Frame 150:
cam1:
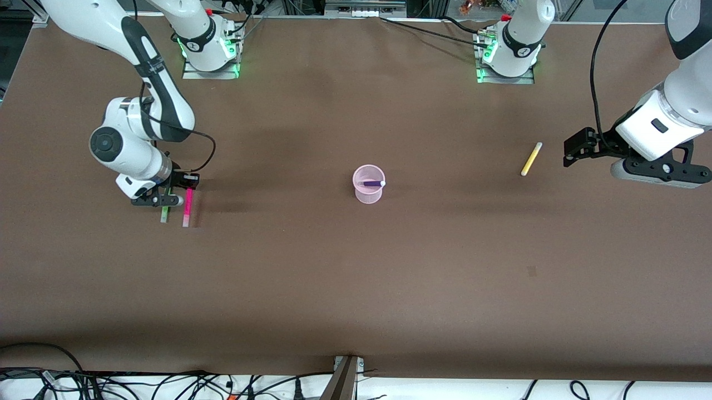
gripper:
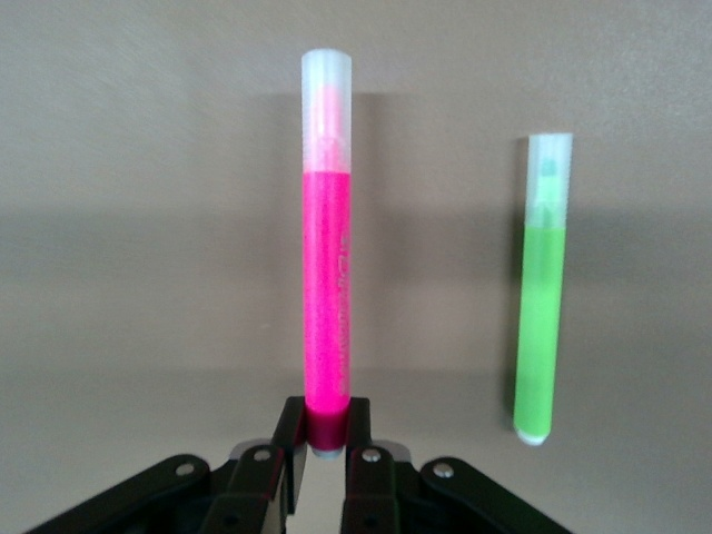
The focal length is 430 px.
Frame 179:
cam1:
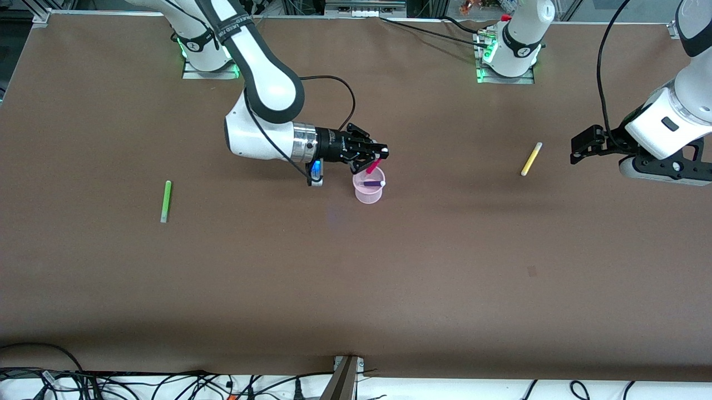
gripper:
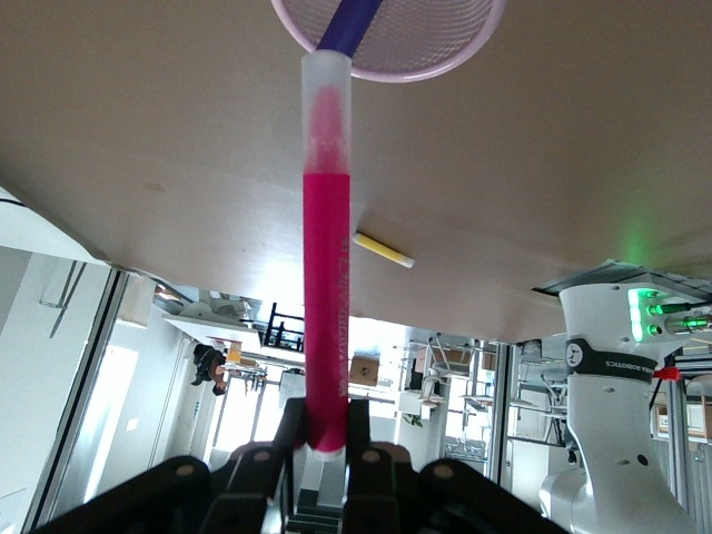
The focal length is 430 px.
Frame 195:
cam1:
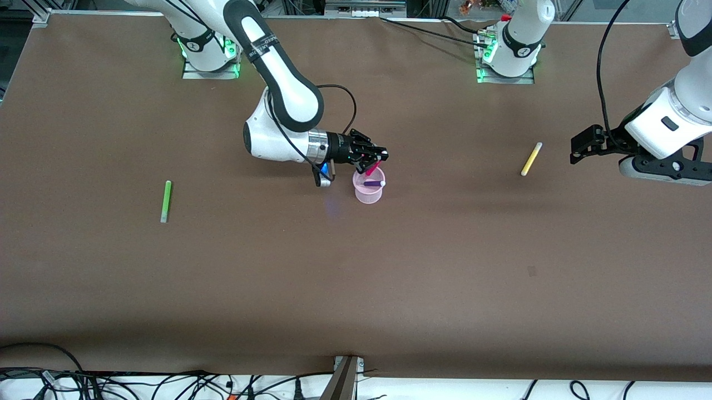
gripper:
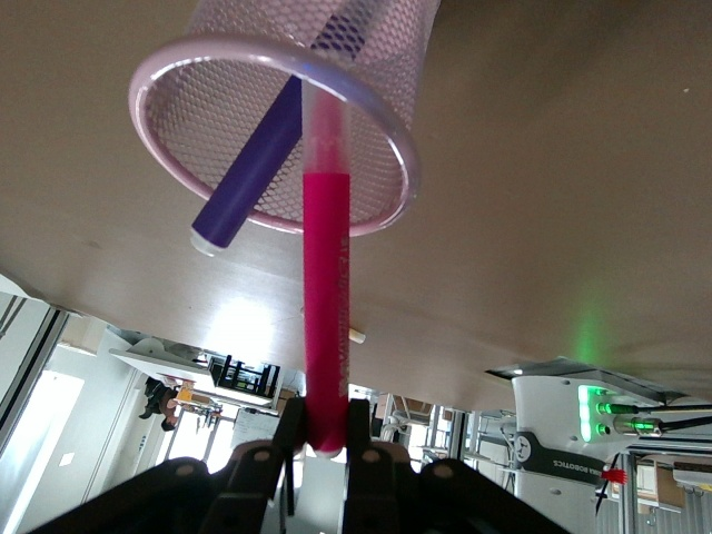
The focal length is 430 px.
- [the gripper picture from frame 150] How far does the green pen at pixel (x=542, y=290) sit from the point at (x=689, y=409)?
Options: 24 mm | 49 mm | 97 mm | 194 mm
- 97 mm
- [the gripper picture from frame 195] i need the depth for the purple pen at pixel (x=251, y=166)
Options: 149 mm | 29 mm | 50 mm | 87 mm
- 149 mm
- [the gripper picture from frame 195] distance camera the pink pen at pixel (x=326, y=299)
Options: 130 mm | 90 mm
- 130 mm
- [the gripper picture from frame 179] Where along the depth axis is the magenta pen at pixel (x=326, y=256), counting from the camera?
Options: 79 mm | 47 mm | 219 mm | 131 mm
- 131 mm
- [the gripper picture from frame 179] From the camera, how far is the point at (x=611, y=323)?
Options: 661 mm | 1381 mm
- 661 mm
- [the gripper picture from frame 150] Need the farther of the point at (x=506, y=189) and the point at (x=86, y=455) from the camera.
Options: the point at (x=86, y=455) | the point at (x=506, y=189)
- the point at (x=86, y=455)
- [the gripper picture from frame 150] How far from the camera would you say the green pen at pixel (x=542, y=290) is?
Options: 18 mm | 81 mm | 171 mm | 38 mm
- 171 mm
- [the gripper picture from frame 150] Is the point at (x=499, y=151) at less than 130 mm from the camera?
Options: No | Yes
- No
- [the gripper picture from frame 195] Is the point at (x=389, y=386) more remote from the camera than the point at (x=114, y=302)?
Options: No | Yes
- Yes
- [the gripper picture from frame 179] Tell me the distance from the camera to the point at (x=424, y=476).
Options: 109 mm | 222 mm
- 109 mm
